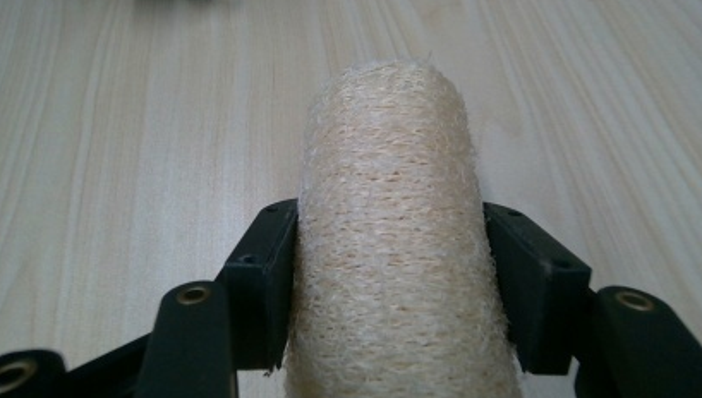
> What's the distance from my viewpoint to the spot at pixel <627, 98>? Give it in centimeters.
approx. 15.3 centimetres
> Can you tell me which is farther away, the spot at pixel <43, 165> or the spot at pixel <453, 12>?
the spot at pixel <453, 12>
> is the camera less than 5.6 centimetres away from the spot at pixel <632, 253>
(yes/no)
no
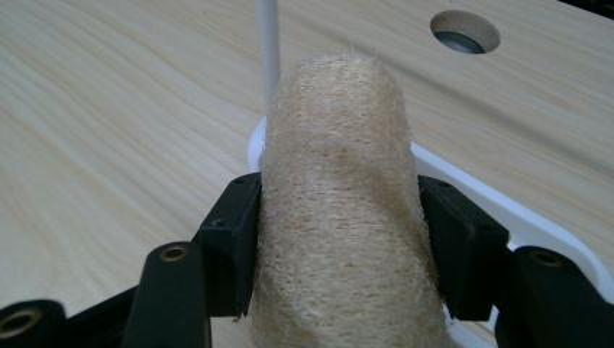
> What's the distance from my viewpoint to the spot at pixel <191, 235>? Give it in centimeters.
approx. 14.0 centimetres
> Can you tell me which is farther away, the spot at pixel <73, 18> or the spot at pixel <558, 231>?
the spot at pixel <73, 18>
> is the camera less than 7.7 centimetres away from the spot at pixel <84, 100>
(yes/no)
no
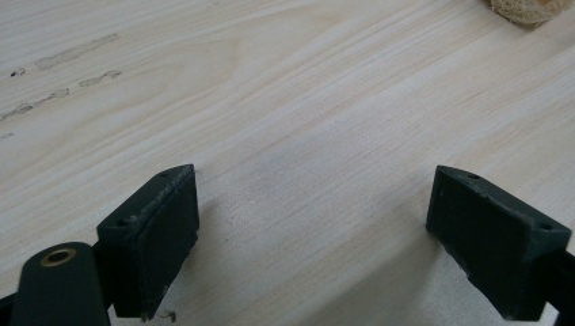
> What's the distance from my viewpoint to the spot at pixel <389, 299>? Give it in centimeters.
approx. 10.1 centimetres
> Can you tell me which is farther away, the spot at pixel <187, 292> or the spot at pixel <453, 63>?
the spot at pixel <453, 63>
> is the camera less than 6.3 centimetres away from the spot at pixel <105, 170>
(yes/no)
no
